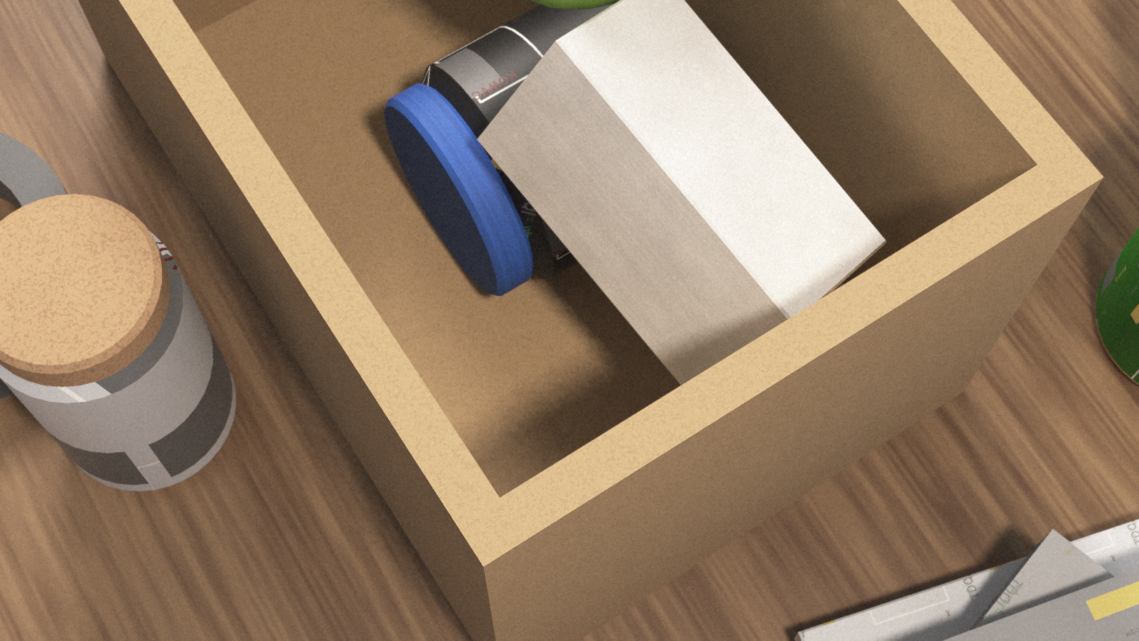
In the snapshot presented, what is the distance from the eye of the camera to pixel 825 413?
0.502m

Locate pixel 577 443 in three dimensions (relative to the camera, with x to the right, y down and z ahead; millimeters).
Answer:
(3, 44, 602)

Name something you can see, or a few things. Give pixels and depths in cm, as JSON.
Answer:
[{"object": "box", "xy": [676, 183], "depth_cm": 48.1}]

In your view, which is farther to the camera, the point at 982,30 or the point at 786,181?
the point at 982,30

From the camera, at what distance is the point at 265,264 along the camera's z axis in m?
0.513

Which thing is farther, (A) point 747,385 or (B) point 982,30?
(B) point 982,30

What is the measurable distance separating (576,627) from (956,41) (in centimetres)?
22.6

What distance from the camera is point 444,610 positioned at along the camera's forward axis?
581 millimetres

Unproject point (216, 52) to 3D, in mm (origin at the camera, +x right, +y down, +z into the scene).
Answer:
(-140, -107, 664)

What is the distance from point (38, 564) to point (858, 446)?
291mm

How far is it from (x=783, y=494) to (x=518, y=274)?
0.388 ft

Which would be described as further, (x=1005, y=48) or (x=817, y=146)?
(x=1005, y=48)

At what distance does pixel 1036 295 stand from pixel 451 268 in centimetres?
22.1

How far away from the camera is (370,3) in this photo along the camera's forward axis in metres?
0.673

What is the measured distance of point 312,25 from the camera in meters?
0.669

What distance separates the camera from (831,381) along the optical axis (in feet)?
1.546

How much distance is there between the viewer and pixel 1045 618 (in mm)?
523

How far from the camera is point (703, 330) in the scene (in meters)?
0.507
